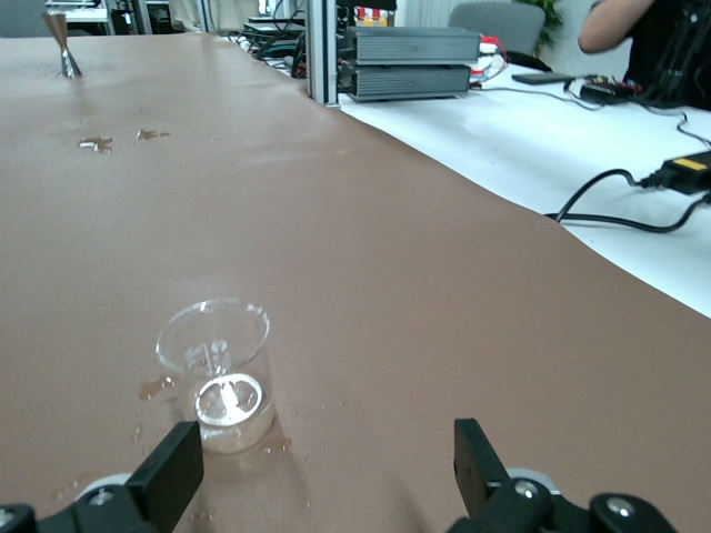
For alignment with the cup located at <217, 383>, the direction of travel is left.
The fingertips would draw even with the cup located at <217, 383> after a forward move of 7.1cm.
